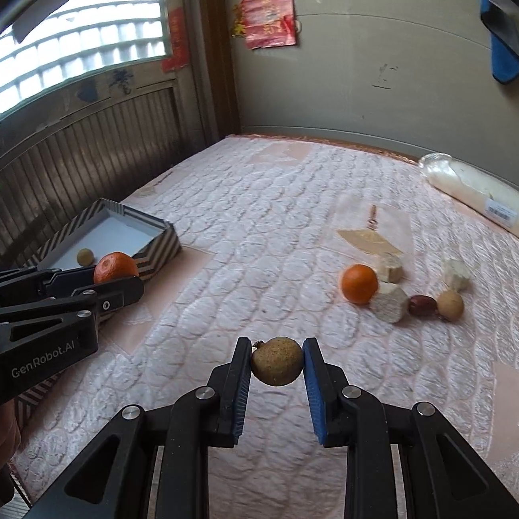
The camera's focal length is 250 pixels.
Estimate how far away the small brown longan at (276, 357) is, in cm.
11.7
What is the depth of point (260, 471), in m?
0.120
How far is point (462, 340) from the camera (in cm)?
16.4
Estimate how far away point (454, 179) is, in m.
0.288
